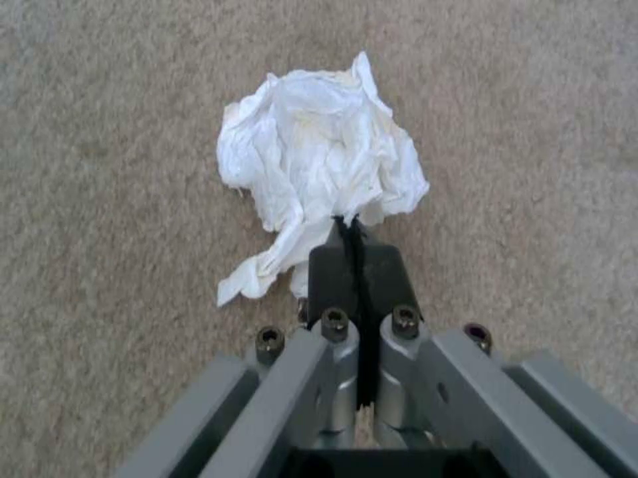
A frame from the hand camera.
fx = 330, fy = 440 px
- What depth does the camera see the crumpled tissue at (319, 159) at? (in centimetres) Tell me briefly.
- It's roughly 14.8 cm from the lens.
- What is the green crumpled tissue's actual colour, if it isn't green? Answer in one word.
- White
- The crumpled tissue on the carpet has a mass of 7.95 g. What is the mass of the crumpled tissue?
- The crumpled tissue has a mass of 7.95 g.
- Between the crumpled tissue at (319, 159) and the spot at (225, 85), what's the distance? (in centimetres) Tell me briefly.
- Somewhere around 7.4 cm.
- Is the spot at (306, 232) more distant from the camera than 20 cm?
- Nope.
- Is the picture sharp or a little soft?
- A little soft
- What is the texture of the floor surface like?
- Short, fuzzy carpet pile
